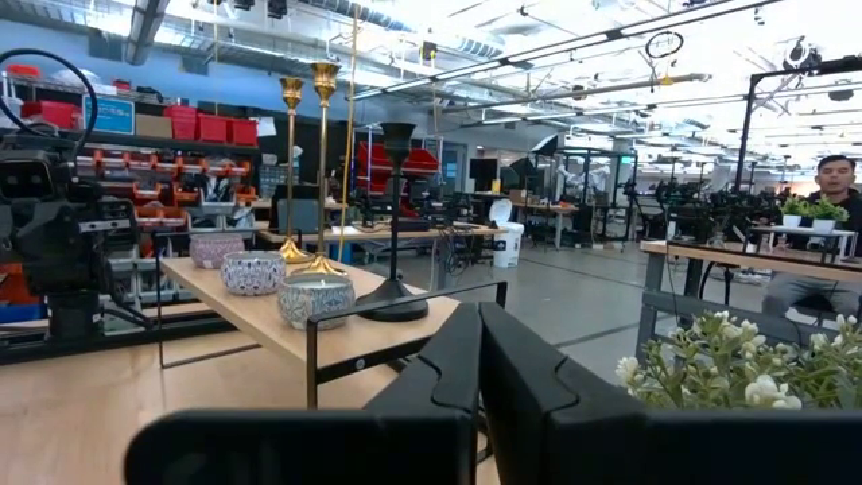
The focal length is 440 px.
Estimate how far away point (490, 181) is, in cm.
516.8
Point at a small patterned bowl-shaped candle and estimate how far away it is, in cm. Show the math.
Location: (252, 268)
Edge pixels: (221, 273), (284, 273)
Apparent span = 284 − 221 = 63 px
Actual span ≈ 5.8 cm
Distance = focal length × actual span / apparent span = 440 × 5.8 / 63 = 40.5 cm
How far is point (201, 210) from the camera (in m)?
2.11
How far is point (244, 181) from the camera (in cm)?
223.6
